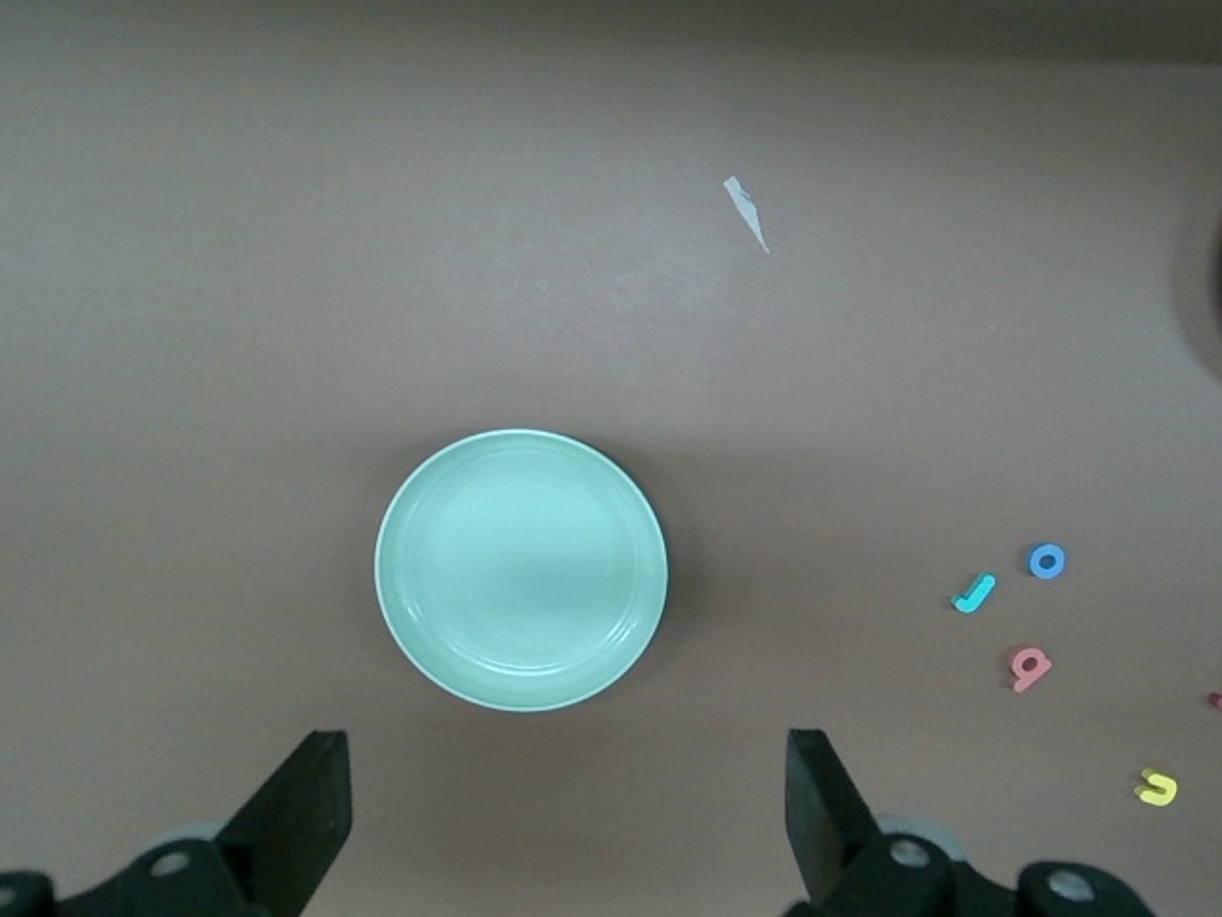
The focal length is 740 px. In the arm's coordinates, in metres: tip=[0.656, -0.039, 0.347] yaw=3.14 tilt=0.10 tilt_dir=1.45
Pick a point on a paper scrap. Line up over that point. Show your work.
Paper scrap: pixel (732, 182)
Going straight down, the gripper lands at: (607, 468)
Offset right in the picture: about 0.086 m
Offset up in the picture: about 0.183 m
Picture right, in the arm's axes = (cos(yaw), sin(yaw)) = (cos(3.14), sin(3.14)) = (-1.000, 0.002)
Picture up, in the arm's axes = (-sin(yaw), cos(yaw)) = (-0.002, -1.000)
Move = offset right * picture right + offset up * picture up = 0.086 * (-1.000, 0.002) + 0.183 * (-0.002, -1.000) = (-0.086, -0.183) m
Target = tip + move = (0.656, -0.039) + (-0.086, -0.183) = (0.570, -0.222) m
Distance to move = sqrt((-0.086)^2 + (-0.183)^2) = 0.202 m
Lined up to begin with (within 0.02 m)? 0.202 >= 0.02, so no
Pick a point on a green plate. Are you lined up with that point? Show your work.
Green plate: pixel (520, 562)
Going straight down, the gripper lands at: (607, 468)
Offset right in the picture: about -0.063 m
Offset up in the picture: about -0.068 m
Picture right, in the arm's axes = (cos(yaw), sin(yaw)) = (cos(3.14), sin(3.14)) = (-1.000, 0.002)
Picture up, in the arm's axes = (-sin(yaw), cos(yaw)) = (-0.002, -1.000)
Move = offset right * picture right + offset up * picture up = -0.063 * (-1.000, 0.002) + (-0.068) * (-0.002, -1.000) = (0.063, 0.068) m
Target = tip + move = (0.656, -0.039) + (0.063, 0.068) = (0.719, 0.029) m
Distance to move = sqrt(0.063^2 + 0.068^2) = 0.093 m
Lined up (within 0.02 m)? 0.093 >= 0.02, so no
